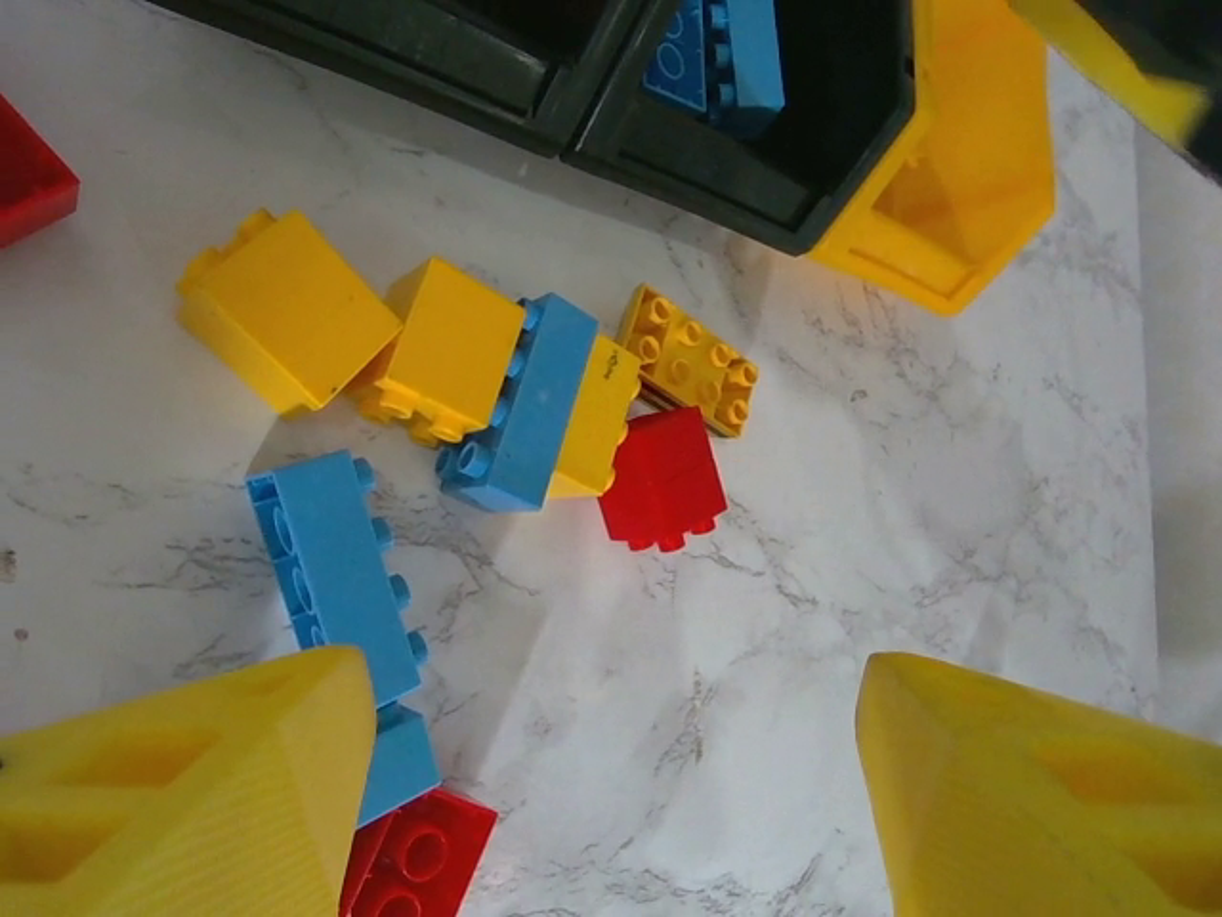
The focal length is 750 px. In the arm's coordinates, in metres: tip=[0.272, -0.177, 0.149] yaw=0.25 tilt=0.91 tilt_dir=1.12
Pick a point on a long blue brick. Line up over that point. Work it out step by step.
Long blue brick: pixel (329, 564)
Where the gripper would land: (331, 621)
Error right in the image ~ -0.002 m
Error up in the image ~ 0.014 m
Image right, in the arm's axes = (cos(yaw), sin(yaw)) = (cos(0.25), sin(0.25)) = (0.969, 0.247)
Image up, in the arm's axes = (-sin(yaw), cos(yaw)) = (-0.247, 0.969)
Move = error right * image right + error up * image up = -0.002 * (0.969, 0.247) + 0.014 * (-0.247, 0.969) = (-0.005, 0.013) m
Target = tip + move = (0.272, -0.177) + (-0.005, 0.013) = (0.267, -0.164) m
Length of the move = sqrt((-0.005)**2 + 0.013**2) = 0.014 m
Lined up already (within 0.02 m)? 0.014 < 0.02, so yes
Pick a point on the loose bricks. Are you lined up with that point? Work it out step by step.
Loose bricks: pixel (459, 354)
Where the gripper would land: (331, 621)
Error right in the image ~ 0.030 m
Error up in the image ~ 0.071 m
Image right, in the arm's axes = (cos(yaw), sin(yaw)) = (cos(0.25), sin(0.25)) = (0.969, 0.247)
Image up, in the arm's axes = (-sin(yaw), cos(yaw)) = (-0.247, 0.969)
Move = error right * image right + error up * image up = 0.030 * (0.969, 0.247) + 0.071 * (-0.247, 0.969) = (0.012, 0.076) m
Target = tip + move = (0.272, -0.177) + (0.012, 0.076) = (0.284, -0.101) m
Length of the move = sqrt(0.012**2 + 0.076**2) = 0.077 m
Lined up (within 0.02 m)? 0.077 >= 0.02, so no
